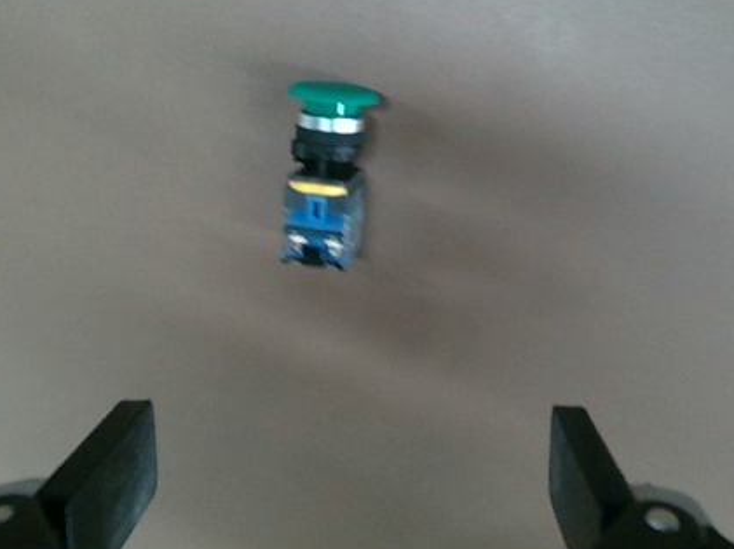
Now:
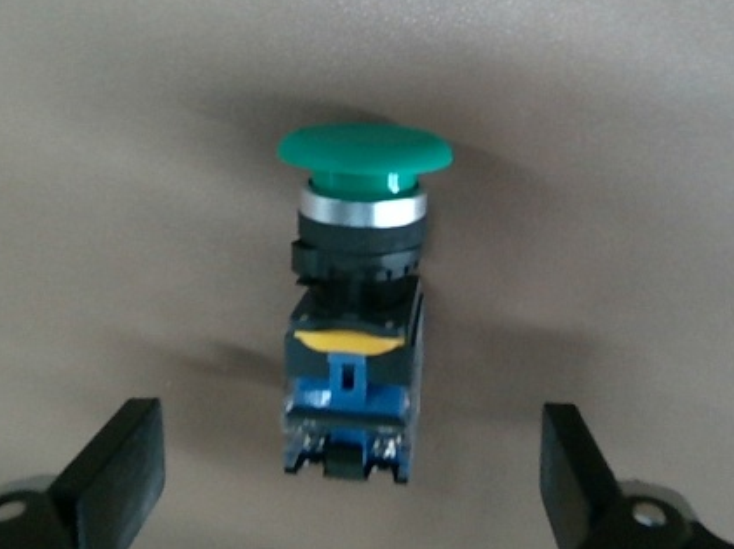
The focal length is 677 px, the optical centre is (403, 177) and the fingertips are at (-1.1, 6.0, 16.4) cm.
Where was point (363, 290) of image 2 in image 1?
[327, 166]
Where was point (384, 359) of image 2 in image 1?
[335, 200]
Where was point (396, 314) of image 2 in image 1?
[343, 180]
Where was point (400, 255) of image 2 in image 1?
[346, 148]
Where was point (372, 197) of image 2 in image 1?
[332, 116]
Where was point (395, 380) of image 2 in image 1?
[340, 211]
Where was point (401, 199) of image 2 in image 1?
[348, 119]
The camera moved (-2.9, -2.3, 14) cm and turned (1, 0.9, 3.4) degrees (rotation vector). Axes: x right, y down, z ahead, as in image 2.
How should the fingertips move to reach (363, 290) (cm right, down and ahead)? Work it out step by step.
Same point in image 1: (327, 166)
Lens distortion: small
Without the rotation = (327, 166) rotated by (-1, -0.9, -3.4) degrees = (316, 183)
Disparity in y = 183 − 290 = -107 px
Pixels from centre = 183 − 177 = 6 px
Depth = (focal length × move down − pixels from centre × move ahead) ÷ disparity = (677 × (-2.3) − 6 × 14) ÷ (-107) = (-1557.1 − 84) ÷ (-107) = -1641.1 ÷ (-107) = 15.3 cm
Right of the camera = (x − centre x) × depth ÷ focal length = (363 − 403) × 15.3 ÷ 677 = -0.9 cm
Down from the camera = (y − centre y) × depth ÷ focal length = (290 − 177) × 15.3 ÷ 677 = 2.6 cm
From the fingertips = (right, down, depth) − fingertips = (-0.9, 2.6, 15.3) − (-1.1, 6.0, 16.4) = (0.2, -3.4, -1.1) cm
Is that point where the fingertips would close? no
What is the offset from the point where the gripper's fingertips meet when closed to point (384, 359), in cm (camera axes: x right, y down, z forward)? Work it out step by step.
Same point in image 1: (335, 200)
Lens distortion: small
Without the rotation = (335, 200) rotated by (-1, -0.9, -3.4) degrees = (326, 216)
Disparity in y = 216 − 359 = -143 px
Pixels from centre = 216 − 177 = 39 px
Depth = (focal length × move down − pixels from centre × move ahead) ÷ disparity = (677 × (-2.3) − 39 × 14) ÷ (-143) = (-1557.1 − 546) ÷ (-143) = -2103.1 ÷ (-143) = 14.7 cm
Right of the camera = (x − centre x) × depth ÷ focal length = (384 − 403) × 14.7 ÷ 677 = -0.4 cm
Down from the camera = (y − centre y) × depth ÷ focal length = (359 − 177) × 14.7 ÷ 677 = 4.0 cm
From the fingertips = (right, down, depth) − fingertips = (-0.4, 4.0, 14.7) − (-1.1, 6.0, 16.4) = (0.7, -2.0, -1.7) cm
Is that point where the fingertips would close? no
